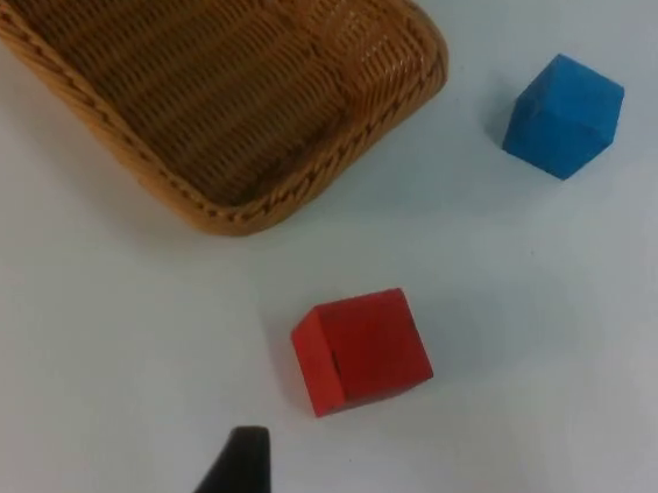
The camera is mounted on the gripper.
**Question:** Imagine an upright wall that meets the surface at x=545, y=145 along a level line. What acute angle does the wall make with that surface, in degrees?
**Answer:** roughly 1°

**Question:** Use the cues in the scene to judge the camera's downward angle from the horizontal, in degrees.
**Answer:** roughly 60°

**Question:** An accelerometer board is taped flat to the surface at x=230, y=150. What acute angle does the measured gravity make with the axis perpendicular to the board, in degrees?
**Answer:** roughly 2°

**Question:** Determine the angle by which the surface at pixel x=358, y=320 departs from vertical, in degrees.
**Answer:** roughly 88°

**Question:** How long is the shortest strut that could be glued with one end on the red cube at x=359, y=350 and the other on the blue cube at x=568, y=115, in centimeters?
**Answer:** roughly 16.4 cm

